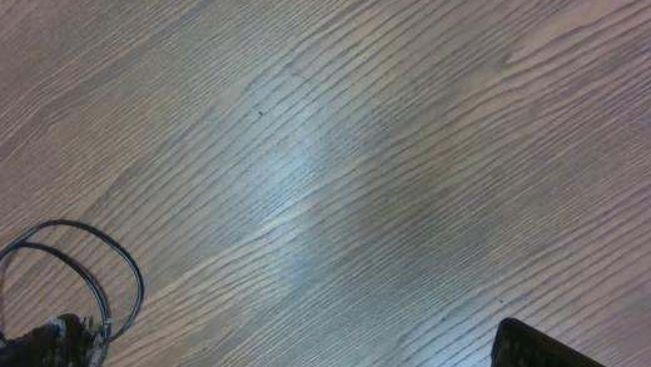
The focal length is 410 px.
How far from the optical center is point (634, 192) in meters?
0.39

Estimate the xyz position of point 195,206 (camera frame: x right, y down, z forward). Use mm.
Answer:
(-128, 22, 394)

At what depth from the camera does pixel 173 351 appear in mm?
401

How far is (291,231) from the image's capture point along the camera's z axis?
0.39m

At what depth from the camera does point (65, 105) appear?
392 mm

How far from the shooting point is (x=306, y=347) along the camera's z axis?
39.8cm

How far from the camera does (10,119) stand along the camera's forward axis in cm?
39.4

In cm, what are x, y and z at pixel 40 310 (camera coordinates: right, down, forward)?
(-29.9, 13.3, 40.2)

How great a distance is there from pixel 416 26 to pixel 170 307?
361 millimetres

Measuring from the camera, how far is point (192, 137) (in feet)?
1.28

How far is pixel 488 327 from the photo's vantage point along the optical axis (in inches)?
15.50

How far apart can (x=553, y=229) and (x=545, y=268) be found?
0.122 ft

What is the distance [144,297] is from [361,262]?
222 millimetres

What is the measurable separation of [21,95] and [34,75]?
0.03 m

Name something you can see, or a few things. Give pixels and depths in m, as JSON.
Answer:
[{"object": "pale bluish sheen", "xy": [326, 178], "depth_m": 0.390}]
